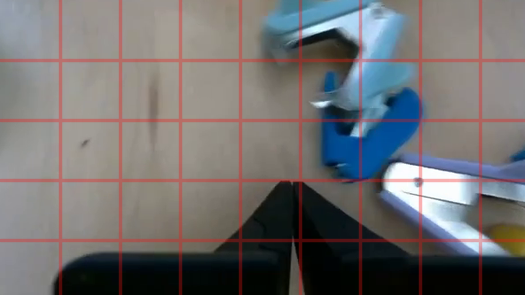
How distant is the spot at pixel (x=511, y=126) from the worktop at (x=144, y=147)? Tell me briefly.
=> My estimate is 13.3 centimetres.
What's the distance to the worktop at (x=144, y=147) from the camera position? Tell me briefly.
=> I'd say 10.6 centimetres.
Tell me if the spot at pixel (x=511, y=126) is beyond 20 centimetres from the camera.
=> No
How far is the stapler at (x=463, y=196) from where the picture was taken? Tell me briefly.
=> Roughly 9.1 centimetres.
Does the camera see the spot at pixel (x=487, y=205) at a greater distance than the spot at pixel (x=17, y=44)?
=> No
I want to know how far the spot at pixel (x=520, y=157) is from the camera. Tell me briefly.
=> Around 9.9 centimetres.
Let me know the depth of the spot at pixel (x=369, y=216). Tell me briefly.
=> 9.9 centimetres.
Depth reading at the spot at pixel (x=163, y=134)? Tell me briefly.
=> I'd say 10.7 centimetres.
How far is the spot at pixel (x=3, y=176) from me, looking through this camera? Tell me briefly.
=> Somewhere near 10.9 centimetres.
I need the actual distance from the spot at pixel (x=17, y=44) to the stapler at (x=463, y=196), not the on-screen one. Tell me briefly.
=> That's roughly 17.7 centimetres.
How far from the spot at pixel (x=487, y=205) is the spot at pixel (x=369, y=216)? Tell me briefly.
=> I get 4.1 centimetres.
